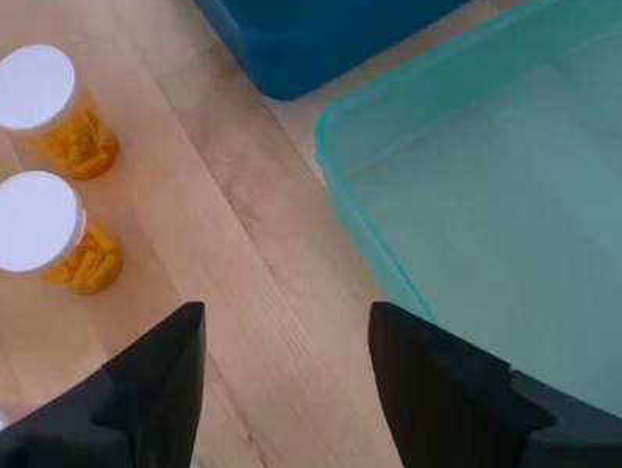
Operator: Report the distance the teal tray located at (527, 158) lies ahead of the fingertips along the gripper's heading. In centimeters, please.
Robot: Around 15.4 cm forward.
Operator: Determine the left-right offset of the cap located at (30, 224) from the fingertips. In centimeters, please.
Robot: Estimate: 9.3 cm to the left.
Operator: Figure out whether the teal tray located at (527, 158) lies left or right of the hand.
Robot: Should be right.
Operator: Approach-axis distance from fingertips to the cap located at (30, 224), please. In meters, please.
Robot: Estimated 0.095 m.
